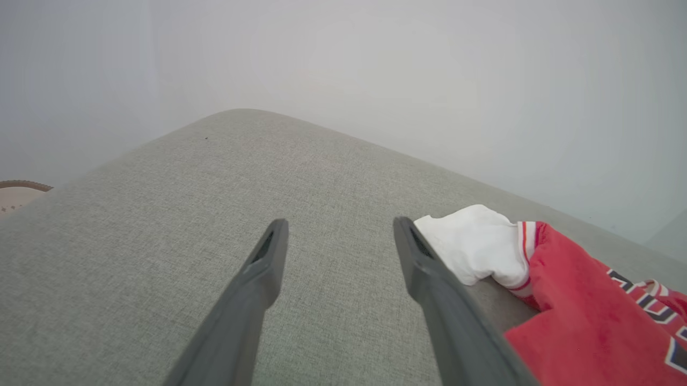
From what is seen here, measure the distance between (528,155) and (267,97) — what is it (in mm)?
626

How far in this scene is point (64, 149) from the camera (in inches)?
21.88

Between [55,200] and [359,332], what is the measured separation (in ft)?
0.966

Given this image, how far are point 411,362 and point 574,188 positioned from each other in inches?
26.29

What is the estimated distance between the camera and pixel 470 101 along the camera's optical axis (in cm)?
55.8

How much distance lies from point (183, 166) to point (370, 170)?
232 millimetres

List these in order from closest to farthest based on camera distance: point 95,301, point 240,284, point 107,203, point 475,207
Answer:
point 240,284 → point 95,301 → point 107,203 → point 475,207

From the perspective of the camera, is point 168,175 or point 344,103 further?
point 344,103

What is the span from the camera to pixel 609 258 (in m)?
0.314

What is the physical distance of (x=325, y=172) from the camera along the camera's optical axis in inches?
13.59

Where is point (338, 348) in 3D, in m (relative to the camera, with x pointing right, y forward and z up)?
(-0.002, 0.185, -0.116)

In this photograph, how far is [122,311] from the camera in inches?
6.93

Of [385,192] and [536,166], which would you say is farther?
[536,166]

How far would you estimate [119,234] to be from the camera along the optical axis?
216mm

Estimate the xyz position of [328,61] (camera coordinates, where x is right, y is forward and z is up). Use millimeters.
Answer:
(-31, 569, 267)

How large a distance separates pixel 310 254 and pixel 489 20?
1.746 feet

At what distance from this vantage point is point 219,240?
9.10 inches

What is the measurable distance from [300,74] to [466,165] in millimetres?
445

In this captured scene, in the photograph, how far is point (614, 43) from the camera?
0.454 m

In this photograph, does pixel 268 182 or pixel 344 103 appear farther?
pixel 344 103

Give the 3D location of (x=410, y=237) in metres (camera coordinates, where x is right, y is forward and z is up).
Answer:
(0.023, 0.088, -0.018)

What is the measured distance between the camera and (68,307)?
169 mm

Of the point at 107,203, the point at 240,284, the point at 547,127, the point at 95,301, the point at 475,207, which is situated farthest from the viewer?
the point at 547,127
